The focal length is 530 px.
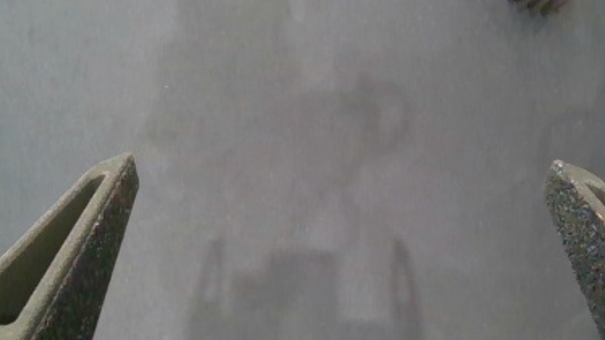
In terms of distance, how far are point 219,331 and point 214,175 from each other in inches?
3.61

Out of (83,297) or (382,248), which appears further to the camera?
(382,248)

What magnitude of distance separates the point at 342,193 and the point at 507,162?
103 millimetres

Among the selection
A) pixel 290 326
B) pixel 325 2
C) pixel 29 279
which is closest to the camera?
pixel 29 279

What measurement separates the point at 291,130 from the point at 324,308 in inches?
4.25

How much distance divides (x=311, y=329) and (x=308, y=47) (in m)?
0.17

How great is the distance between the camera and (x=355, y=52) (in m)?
0.33

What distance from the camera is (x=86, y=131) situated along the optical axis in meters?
0.32

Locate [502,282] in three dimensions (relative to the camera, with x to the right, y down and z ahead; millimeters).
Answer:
(120, 68, 313)

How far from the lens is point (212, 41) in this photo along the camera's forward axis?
32.4cm

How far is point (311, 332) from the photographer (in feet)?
1.00

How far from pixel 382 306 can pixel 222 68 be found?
0.566 ft

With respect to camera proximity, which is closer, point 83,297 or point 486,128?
point 83,297

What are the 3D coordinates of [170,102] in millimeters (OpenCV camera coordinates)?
(-80, -40, 319)

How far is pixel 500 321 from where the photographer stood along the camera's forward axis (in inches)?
12.19

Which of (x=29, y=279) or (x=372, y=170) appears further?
(x=372, y=170)

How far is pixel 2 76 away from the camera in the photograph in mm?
317

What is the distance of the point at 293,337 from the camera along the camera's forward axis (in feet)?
1.00

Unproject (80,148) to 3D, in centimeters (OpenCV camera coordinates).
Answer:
(-13.3, -1.3, 31.3)

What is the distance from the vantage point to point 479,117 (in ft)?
1.06

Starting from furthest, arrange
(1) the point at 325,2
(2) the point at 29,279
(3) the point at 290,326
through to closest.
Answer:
(1) the point at 325,2 > (3) the point at 290,326 > (2) the point at 29,279

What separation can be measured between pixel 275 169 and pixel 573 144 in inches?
7.24

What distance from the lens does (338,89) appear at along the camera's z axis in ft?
1.06
